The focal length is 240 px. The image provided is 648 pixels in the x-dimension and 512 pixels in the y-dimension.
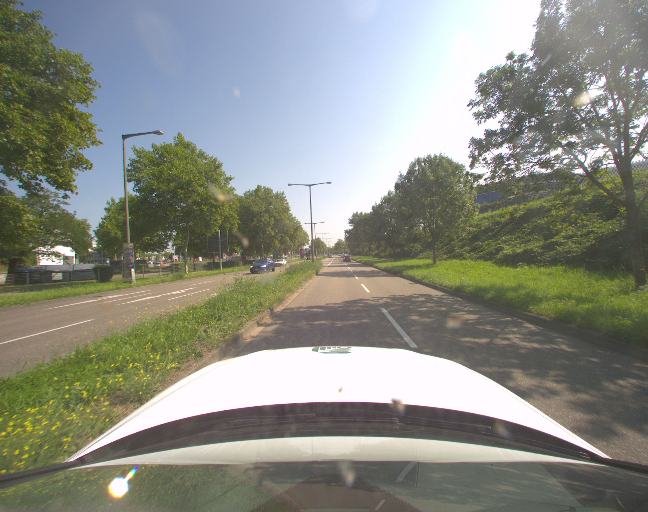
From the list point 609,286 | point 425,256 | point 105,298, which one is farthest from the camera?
point 425,256

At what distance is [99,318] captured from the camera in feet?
22.0

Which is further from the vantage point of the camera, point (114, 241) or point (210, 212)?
point (114, 241)

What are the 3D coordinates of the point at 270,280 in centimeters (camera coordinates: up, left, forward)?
(-106, 238, 995)

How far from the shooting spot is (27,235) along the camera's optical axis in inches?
483

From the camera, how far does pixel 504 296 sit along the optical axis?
6.76 meters

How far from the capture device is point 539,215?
18.9 m

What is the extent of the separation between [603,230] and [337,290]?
12.1 m

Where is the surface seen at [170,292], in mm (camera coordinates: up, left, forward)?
(-1880, 7846, 12046)

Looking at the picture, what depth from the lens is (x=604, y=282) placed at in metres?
7.55

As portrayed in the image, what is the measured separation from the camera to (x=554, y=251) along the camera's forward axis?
12.4 m

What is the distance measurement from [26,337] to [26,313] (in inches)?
194

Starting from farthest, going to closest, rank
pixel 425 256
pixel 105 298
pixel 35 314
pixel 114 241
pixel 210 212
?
pixel 114 241 → pixel 425 256 → pixel 210 212 → pixel 105 298 → pixel 35 314

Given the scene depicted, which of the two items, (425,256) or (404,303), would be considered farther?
(425,256)

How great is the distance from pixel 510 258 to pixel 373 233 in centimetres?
2216

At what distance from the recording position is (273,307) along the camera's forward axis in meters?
6.59

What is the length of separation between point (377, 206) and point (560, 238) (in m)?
23.7

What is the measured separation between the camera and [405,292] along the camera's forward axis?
955 cm

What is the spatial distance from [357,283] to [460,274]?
552 centimetres

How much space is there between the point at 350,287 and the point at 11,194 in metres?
15.8

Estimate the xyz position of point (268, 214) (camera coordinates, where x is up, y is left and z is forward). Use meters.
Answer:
(7.39, 11.17, 44.92)

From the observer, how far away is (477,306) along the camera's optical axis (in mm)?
6892
